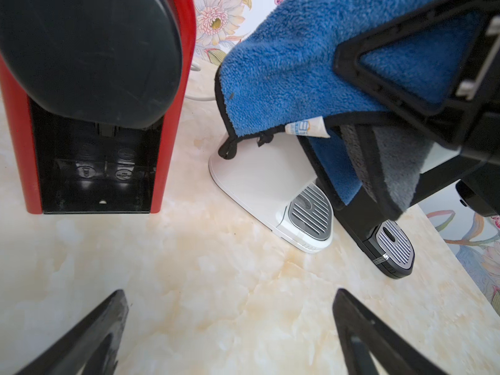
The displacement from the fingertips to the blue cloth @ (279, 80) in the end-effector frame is 1.3in right, 3.2in up and 3.8in forward.
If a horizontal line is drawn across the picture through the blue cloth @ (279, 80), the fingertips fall below it.
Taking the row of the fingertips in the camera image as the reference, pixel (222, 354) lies below it.
